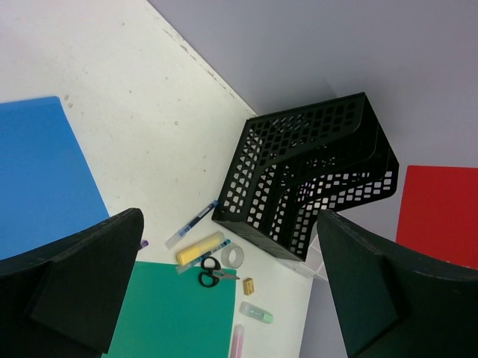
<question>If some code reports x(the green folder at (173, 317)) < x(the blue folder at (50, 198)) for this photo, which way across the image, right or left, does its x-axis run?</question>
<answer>left</answer>
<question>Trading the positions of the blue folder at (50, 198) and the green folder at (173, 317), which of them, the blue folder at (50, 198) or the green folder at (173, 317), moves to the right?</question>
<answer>the blue folder</answer>
